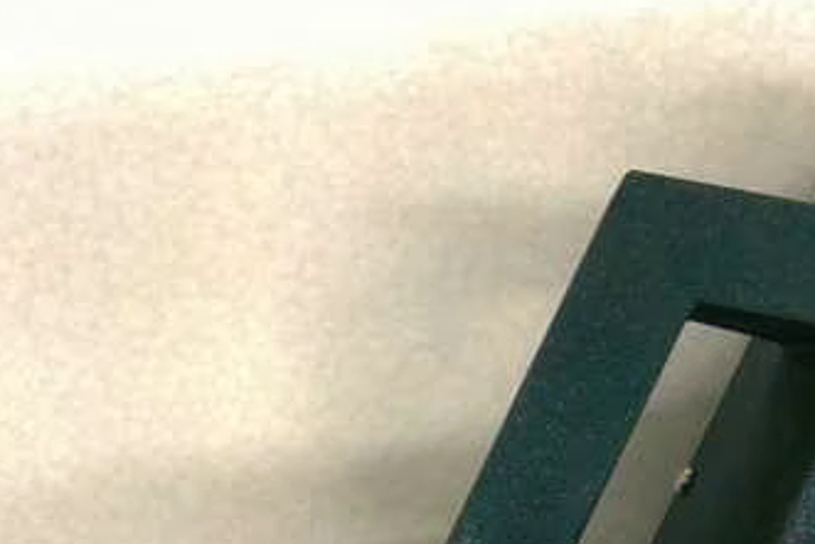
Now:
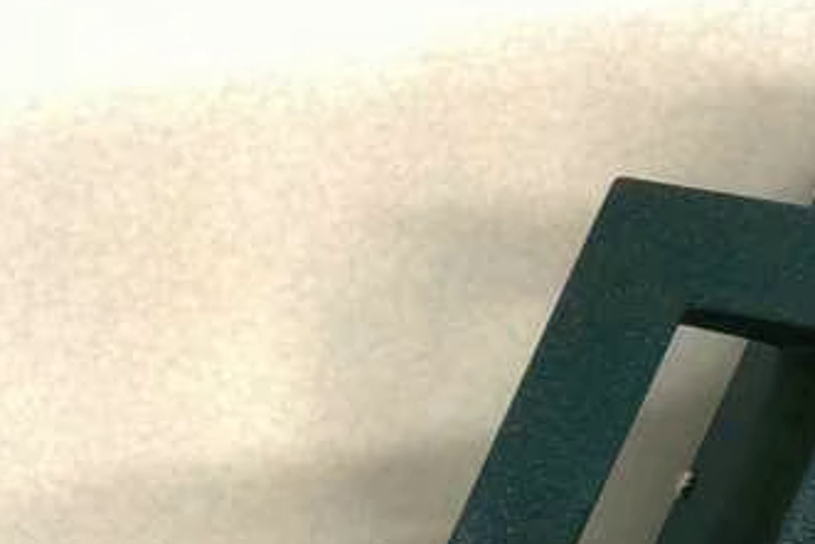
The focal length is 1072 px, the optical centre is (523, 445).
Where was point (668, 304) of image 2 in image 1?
[676, 299]
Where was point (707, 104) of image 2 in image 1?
[714, 101]
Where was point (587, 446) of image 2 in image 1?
[592, 439]
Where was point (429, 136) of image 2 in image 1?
[436, 127]
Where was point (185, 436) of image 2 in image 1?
[185, 423]
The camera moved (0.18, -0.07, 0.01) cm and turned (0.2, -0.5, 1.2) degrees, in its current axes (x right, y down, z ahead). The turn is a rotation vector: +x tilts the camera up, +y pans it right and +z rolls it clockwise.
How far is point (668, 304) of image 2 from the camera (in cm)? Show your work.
In image 1: (676, 299)
Lens distortion: small
Without the rotation = (676, 299) rotated by (-0.2, 0.5, -1.2) degrees = (682, 299)
Parallax in x = 682 - 668 = 14 px
Pixels from centre = 682 - 523 = 159 px
Depth = (focal length * move right - pixels from centre * move ahead) / parallax = (1072 * 0.18 - 159 * 0.01) / 14 = (192.96 - 1.59) / 14 = 191.37 / 14 = 13.7 cm
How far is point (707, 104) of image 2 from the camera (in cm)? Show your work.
In image 1: (714, 101)
Lens distortion: small
Without the rotation = (714, 101) rotated by (-0.2, 0.5, -1.2) degrees = (716, 101)
Parallax in x = 716 - 707 = 9 px, too small to triangulate
Depth by eye ~ 21.5 cm
